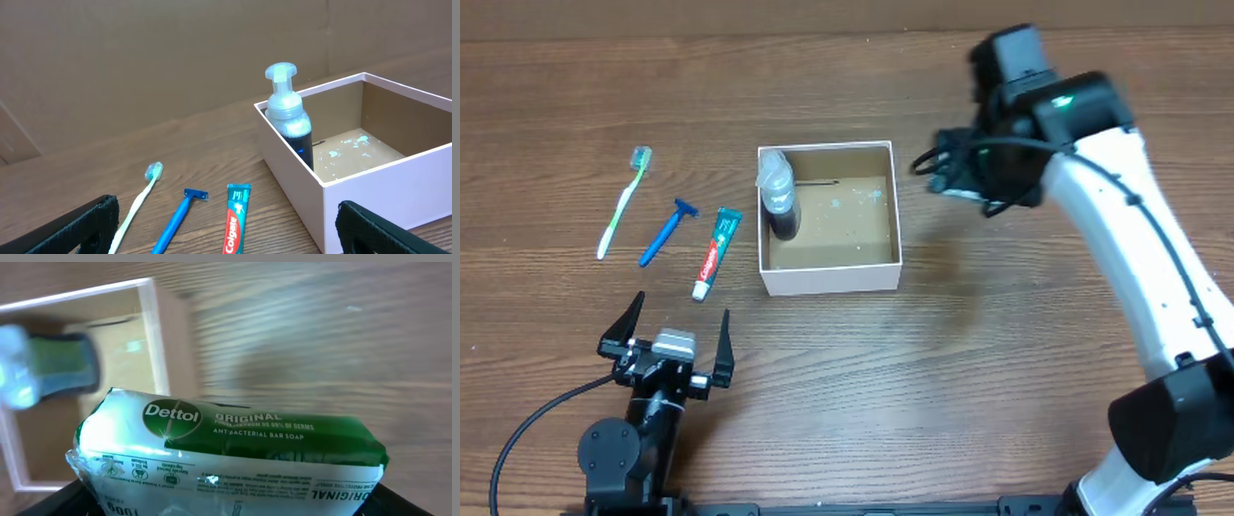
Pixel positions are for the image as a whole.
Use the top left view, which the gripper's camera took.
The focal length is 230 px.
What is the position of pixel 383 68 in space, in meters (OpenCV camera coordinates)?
(0.419, -0.161, 0.608)

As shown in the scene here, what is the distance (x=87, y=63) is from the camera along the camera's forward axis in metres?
0.514

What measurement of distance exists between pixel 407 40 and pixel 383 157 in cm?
49.3

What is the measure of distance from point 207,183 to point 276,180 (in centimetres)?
10.9

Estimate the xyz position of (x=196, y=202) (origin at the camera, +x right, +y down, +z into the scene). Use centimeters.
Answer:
(-4.7, 11.1, 34.3)

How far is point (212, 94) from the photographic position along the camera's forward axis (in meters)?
0.603

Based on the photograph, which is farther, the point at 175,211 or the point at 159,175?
the point at 159,175

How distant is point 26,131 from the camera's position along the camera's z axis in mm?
565

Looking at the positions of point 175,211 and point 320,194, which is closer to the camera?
point 320,194

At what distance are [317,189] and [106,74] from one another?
0.522m

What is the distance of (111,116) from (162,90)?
0.148 m

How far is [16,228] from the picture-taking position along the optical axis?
38.1 centimetres

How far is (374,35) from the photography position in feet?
1.995

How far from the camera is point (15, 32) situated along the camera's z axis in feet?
1.528

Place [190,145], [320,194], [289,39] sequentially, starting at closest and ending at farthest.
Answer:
[320,194] → [190,145] → [289,39]

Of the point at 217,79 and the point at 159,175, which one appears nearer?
the point at 159,175

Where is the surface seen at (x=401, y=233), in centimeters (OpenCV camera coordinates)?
(5.0, 3.0, 6.5)

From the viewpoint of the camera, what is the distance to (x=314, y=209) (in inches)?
8.65

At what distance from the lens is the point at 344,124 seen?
1.292 ft

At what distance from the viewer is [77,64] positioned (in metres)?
0.511

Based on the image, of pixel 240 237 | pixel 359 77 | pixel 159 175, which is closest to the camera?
pixel 240 237

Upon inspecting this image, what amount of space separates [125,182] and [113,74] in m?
0.266

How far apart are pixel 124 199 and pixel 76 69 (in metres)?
0.334
